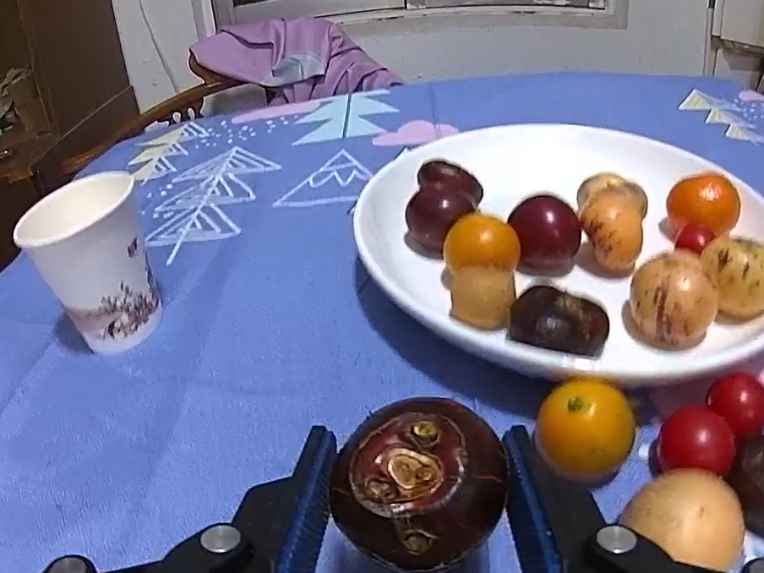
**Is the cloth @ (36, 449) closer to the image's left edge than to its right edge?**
yes

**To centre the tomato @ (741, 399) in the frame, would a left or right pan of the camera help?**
right

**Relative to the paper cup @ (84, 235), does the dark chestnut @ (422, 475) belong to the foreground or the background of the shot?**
the foreground

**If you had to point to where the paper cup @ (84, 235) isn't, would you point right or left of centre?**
right

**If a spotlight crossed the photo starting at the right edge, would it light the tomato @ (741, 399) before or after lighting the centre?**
before

